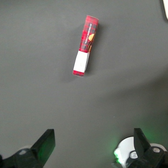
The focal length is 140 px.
(1) fingertips—the red cookie box located at (x=85, y=45) distance? [inches]
Solution: about 14.4 in
